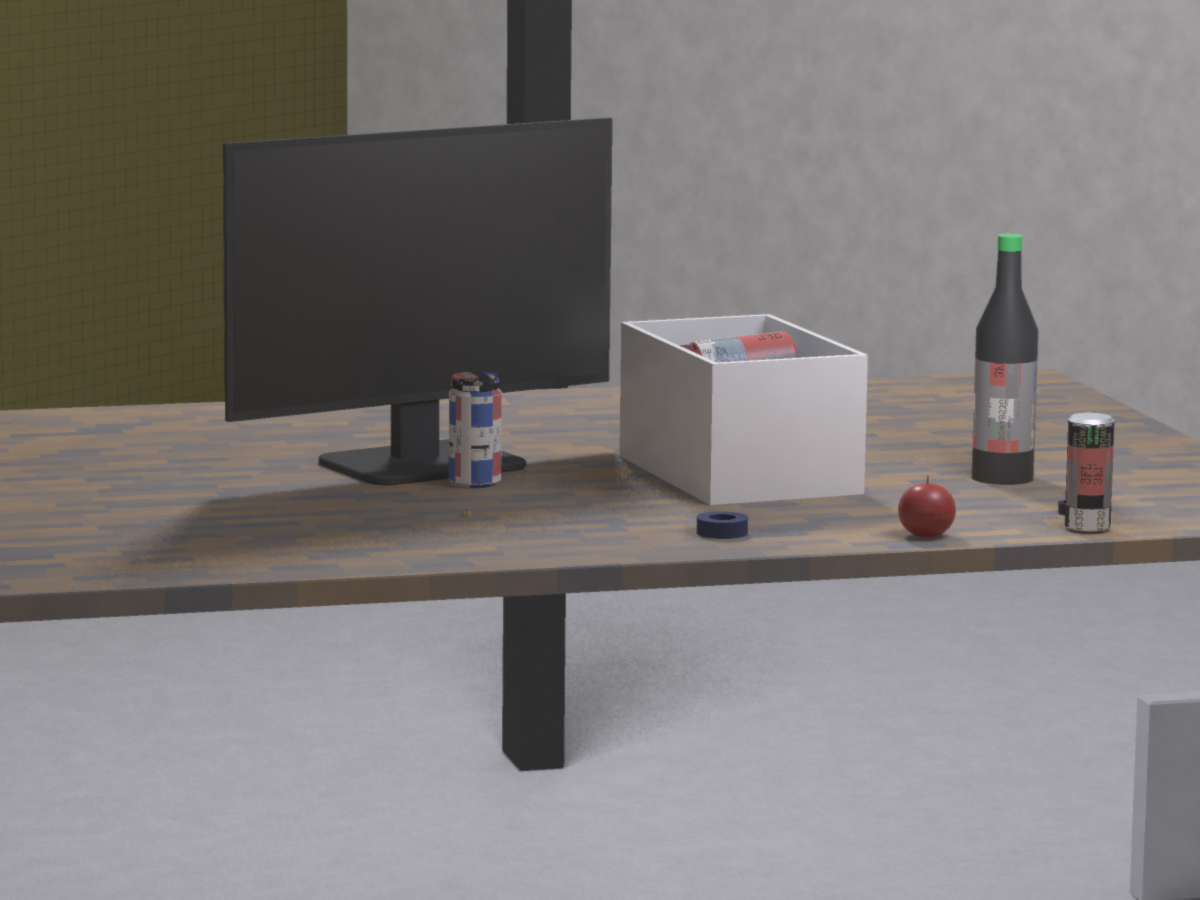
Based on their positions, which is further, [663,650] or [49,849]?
[663,650]

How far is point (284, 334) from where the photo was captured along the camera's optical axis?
4958mm

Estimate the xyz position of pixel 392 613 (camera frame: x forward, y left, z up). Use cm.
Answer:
(783.8, 39.4, -31.0)

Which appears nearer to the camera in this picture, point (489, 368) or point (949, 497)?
point (949, 497)

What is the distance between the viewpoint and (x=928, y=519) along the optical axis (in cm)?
471.0

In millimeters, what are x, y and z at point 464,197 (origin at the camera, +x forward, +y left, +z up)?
(5060, 166, 309)

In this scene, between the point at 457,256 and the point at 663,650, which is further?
the point at 663,650

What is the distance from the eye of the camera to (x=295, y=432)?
529.3cm

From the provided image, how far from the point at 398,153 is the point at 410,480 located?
15.60 inches

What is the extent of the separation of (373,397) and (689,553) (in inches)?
22.64

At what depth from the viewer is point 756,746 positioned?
6957mm

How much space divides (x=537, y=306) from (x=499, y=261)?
8.3cm

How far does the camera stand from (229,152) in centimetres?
487.6

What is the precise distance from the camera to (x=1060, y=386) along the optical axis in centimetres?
566.6

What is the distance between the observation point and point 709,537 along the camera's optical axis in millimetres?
4725

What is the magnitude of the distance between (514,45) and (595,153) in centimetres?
149.6

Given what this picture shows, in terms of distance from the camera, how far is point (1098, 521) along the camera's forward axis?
4.762 m
